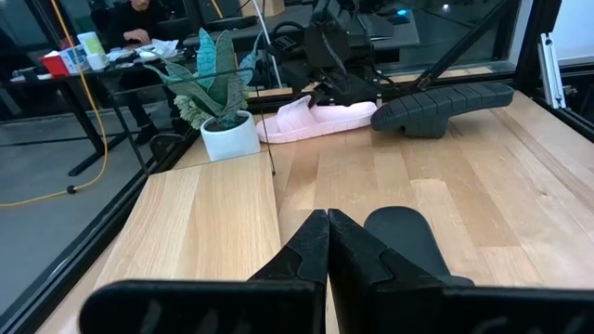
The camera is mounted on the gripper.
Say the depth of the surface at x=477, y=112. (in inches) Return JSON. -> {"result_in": 23.4}
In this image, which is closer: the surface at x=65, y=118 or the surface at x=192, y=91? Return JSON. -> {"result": "surface at x=192, y=91"}
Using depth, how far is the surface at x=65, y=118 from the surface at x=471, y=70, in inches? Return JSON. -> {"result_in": 165.0}
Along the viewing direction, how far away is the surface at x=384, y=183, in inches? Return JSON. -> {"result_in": 17.6}
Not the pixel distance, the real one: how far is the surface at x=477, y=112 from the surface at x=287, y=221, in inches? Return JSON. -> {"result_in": 17.9}
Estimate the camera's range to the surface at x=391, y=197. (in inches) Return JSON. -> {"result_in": 16.6}
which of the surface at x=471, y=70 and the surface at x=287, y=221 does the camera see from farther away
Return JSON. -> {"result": "surface at x=471, y=70"}
